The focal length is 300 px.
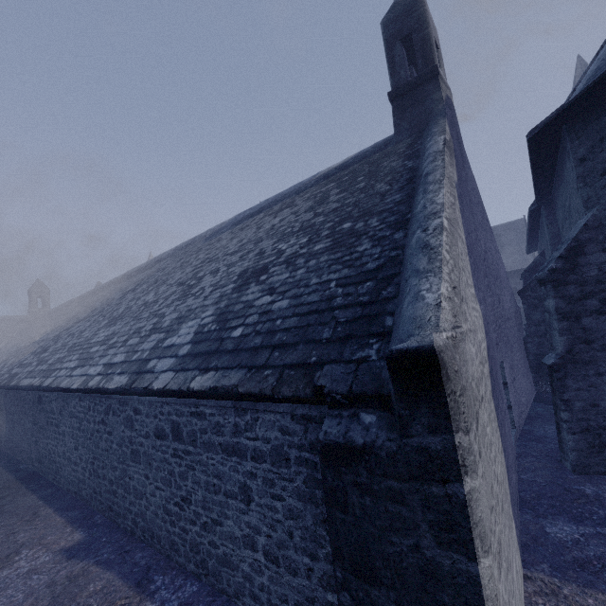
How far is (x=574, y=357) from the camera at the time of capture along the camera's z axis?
6.10 metres

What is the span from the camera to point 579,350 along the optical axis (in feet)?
19.9

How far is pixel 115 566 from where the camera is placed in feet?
16.7

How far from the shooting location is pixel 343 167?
380 inches

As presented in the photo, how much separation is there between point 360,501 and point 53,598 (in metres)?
5.46

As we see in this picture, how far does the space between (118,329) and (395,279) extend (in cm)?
887

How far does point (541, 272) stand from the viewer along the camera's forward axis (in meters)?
6.62

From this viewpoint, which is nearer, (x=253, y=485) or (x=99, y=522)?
(x=253, y=485)

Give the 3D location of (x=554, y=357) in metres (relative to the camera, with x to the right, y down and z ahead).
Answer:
(5.27, 1.14, 6.35)

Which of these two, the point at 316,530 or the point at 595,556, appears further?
the point at 595,556

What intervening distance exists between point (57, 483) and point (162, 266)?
9234mm

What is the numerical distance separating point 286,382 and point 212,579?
11.3 feet

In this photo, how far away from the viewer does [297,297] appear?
4738 mm

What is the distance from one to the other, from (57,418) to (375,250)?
10155mm

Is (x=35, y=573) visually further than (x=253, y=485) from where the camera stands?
Yes

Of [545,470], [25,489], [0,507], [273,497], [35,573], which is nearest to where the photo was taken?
[273,497]

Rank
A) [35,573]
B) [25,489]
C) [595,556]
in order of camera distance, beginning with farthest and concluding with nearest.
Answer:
1. [25,489]
2. [35,573]
3. [595,556]

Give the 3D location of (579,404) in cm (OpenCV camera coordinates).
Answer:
(549, 203, 603)

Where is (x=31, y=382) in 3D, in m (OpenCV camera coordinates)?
(-9.22, 2.69, 10.30)

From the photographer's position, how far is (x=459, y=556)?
2.11 metres

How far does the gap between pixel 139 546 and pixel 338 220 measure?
7241 mm

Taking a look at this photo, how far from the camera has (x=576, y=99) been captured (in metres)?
5.78

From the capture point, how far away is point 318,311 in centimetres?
414
